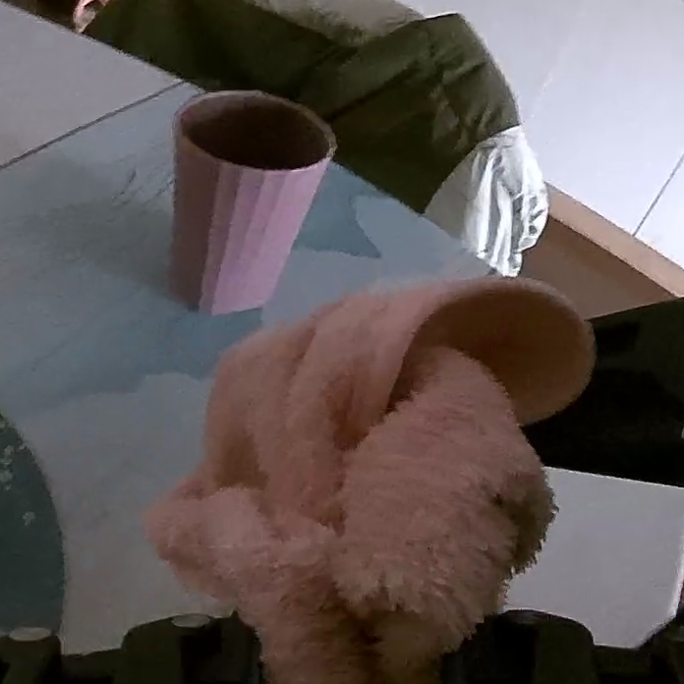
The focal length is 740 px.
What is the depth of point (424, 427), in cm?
12.6
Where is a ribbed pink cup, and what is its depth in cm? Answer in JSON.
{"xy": [246, 199], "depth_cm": 32.5}
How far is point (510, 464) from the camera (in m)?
0.122
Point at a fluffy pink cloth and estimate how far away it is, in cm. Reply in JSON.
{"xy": [364, 503], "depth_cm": 11.9}
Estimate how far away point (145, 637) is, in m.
0.101
